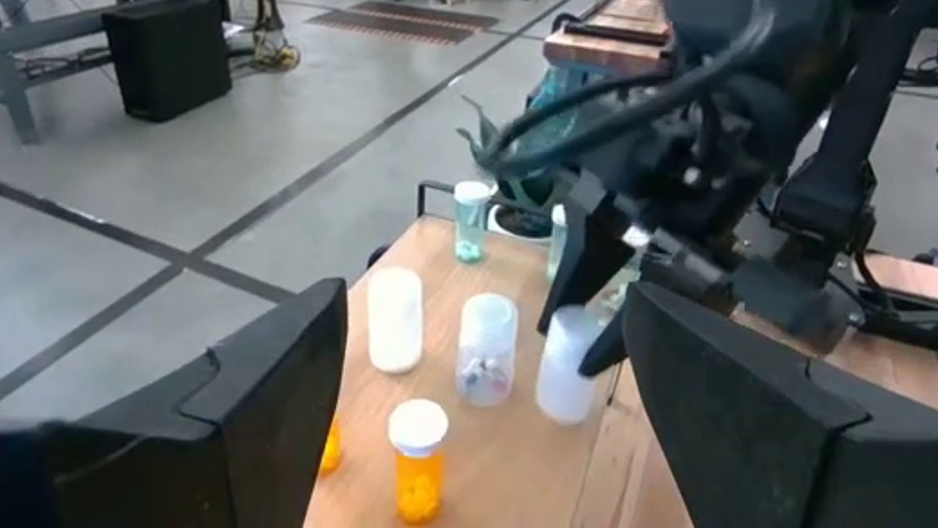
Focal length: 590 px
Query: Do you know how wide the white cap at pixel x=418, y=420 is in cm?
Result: 2.6 centimeters.
